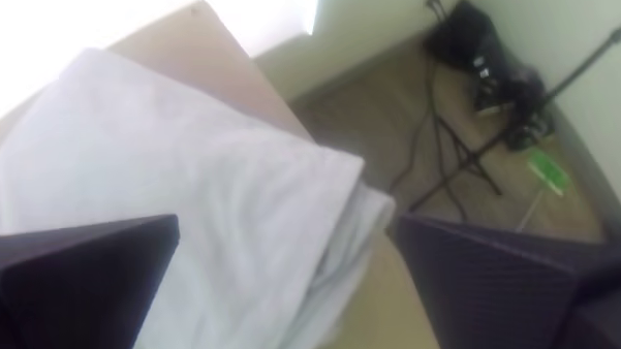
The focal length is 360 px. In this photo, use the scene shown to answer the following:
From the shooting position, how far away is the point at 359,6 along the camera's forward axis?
0.94m

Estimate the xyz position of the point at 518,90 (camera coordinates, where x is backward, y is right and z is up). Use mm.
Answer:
(-1339, 920, 343)

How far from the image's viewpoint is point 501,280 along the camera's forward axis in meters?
0.06

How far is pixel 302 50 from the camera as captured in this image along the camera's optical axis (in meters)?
0.97

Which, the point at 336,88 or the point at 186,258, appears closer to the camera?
the point at 186,258

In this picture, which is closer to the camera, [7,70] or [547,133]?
[7,70]

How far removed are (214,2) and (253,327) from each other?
1.916 feet

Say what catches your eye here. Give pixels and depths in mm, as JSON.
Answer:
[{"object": "grey cloth", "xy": [207, 178], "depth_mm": 240}, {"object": "stand", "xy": [466, 162], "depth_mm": 1213}]

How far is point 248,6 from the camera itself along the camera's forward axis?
667mm

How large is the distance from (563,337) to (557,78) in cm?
169.7

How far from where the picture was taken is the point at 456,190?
52.56 inches

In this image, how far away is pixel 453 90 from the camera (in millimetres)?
1459

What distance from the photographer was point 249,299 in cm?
22.2

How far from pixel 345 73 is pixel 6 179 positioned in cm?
122.5

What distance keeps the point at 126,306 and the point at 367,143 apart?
1306 millimetres

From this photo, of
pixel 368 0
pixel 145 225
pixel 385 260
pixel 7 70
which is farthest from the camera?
pixel 368 0

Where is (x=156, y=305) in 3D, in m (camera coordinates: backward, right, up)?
(-0.220, -0.105, -0.094)

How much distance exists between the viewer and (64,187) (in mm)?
222
